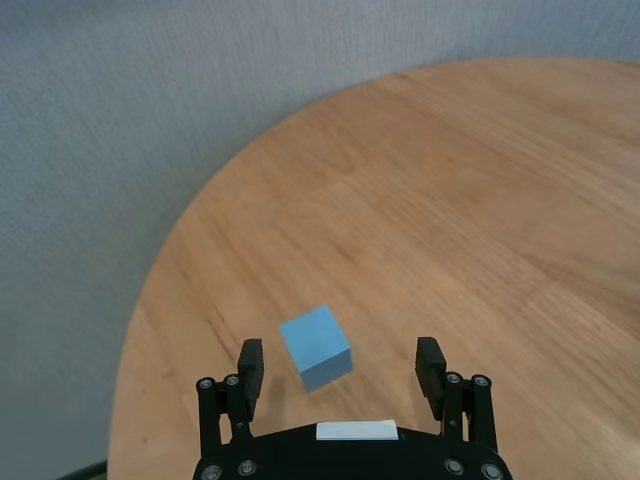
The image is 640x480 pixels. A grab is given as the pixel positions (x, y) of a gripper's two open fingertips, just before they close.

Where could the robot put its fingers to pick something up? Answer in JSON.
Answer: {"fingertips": [[276, 375], [357, 335]]}

